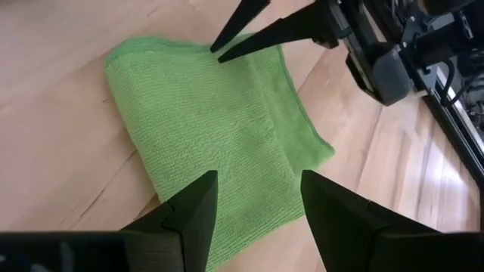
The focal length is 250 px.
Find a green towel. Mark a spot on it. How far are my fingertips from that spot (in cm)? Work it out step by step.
Where the fingertips would meet: at (263, 180), depth ≈ 10.9 cm
Green towel: at (214, 115), depth ≈ 18.5 cm
Ahead = object depth − fingertip depth = 18.5 − 10.9 = 7.6 cm
Right of the fingertips ≈ -2.9 cm
Down from the fingertips ≈ -3.5 cm
Straight-line distance = √(ahead² + right² + down²) = √(7.6² + (-2.9)² + (-3.5)²) = 8.9 cm
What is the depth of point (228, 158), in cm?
18.0
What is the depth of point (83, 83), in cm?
15.5
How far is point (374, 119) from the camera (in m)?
0.361
